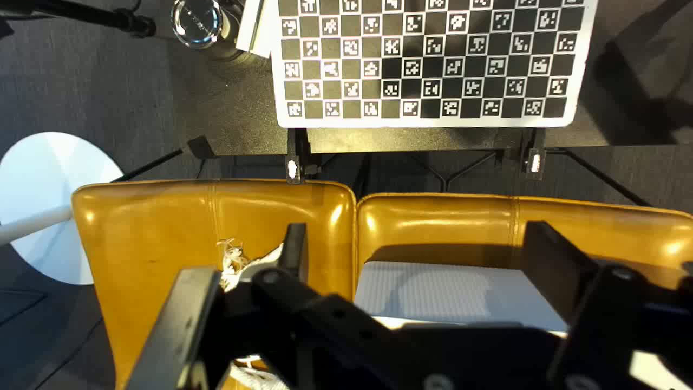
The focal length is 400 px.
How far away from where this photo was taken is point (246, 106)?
1.642 ft

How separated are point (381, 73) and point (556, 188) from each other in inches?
40.20

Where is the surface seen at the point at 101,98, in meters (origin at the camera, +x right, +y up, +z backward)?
(-0.871, 0.342, -1.417)

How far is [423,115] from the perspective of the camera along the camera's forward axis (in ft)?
1.30

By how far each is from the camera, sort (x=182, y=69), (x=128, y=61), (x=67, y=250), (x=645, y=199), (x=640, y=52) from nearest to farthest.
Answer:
1. (x=640, y=52)
2. (x=182, y=69)
3. (x=645, y=199)
4. (x=128, y=61)
5. (x=67, y=250)

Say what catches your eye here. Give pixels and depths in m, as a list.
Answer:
- checkered marker board [427, 59]: 0.381 m
- dark bench [227, 102]: 0.503 m

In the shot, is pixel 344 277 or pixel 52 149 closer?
pixel 344 277

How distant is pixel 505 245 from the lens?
57.6 centimetres

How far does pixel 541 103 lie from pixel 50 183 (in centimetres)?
169.4

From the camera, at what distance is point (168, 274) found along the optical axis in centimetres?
64.8

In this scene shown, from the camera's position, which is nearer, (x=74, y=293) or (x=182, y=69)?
(x=182, y=69)

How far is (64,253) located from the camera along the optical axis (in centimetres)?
153.1

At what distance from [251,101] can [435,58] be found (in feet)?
0.78

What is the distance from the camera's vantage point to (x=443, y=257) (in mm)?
573

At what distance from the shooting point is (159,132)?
1.42 metres

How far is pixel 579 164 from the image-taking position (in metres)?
1.18

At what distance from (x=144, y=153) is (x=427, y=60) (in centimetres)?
133.7

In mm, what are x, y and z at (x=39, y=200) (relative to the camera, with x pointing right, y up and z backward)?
(-1154, -20, -1497)
